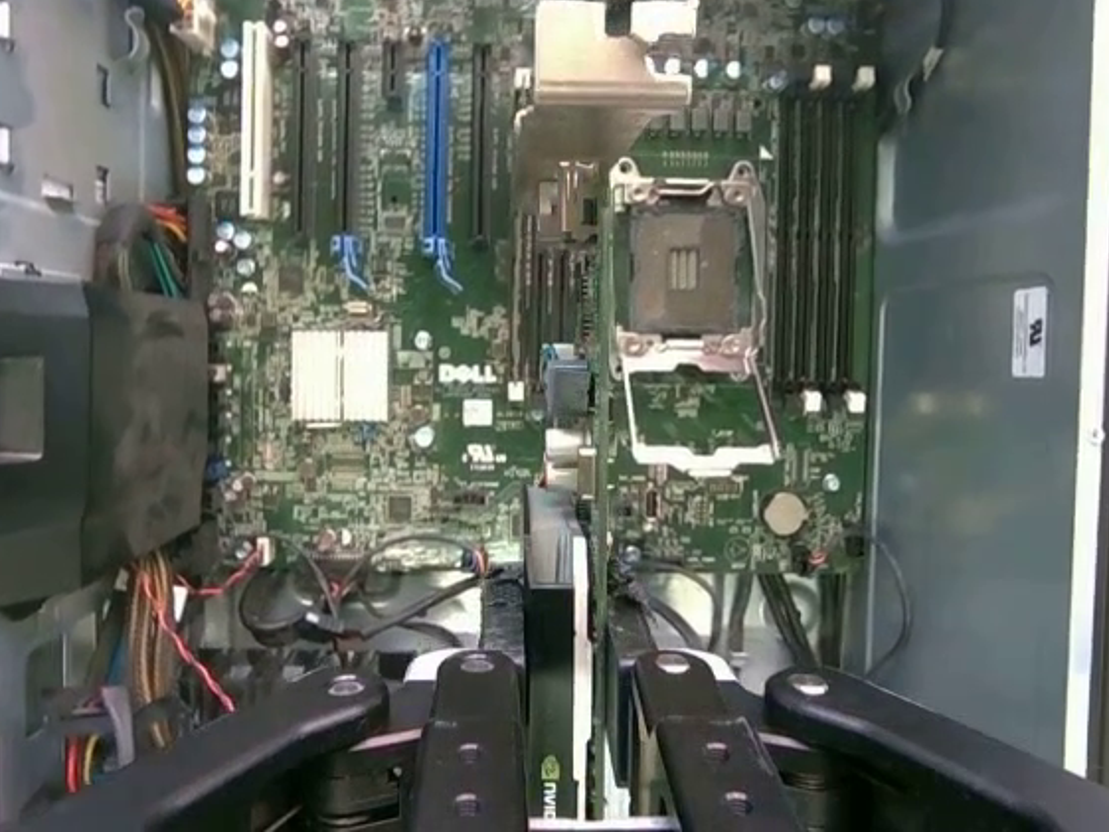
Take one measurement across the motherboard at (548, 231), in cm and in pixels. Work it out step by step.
Actual span ≈ 30.4 cm
Endpoints: (214, 224), (870, 238)
Span in the image = √((870 − 214)² + (238 − 224)²) = 656 px
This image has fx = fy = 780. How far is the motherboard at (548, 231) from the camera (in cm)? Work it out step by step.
Distance from the camera = focal length × actual span / span in the image = 780 × 30.4 / 656 = 36.1 cm
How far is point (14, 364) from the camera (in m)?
0.229
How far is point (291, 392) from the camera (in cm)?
35.5
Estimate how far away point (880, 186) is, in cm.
36.5
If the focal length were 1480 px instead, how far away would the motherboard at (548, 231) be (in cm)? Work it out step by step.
Distance from the camera = focal length × actual span / span in the image = 1480 × 30.4 / 656 = 68.6 cm
